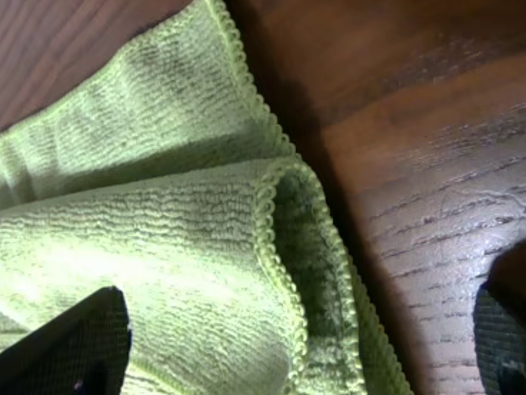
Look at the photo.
How much approach distance remains between the fingertips and the cloth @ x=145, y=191?
I'd say 4.1 cm.
In the image from the wrist camera, what shift lines the gripper up on the cloth?
Adjust 4.1 cm left and 0.7 cm up.
